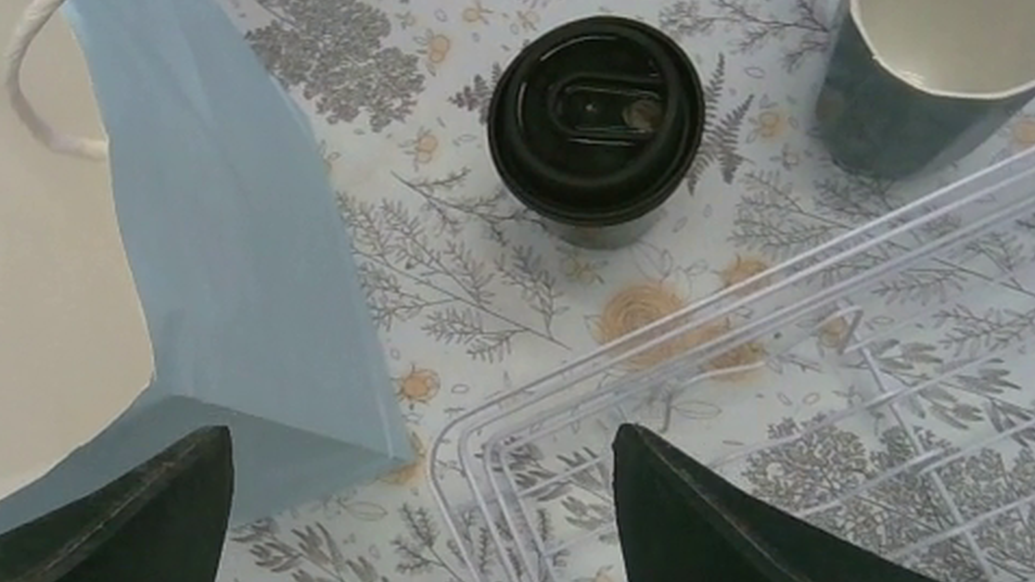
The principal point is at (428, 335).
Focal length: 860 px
Using a camera-centered coordinate system with x right, y down, z forward, where is the black lid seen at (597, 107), in meters?
0.068, -0.092, 0.343

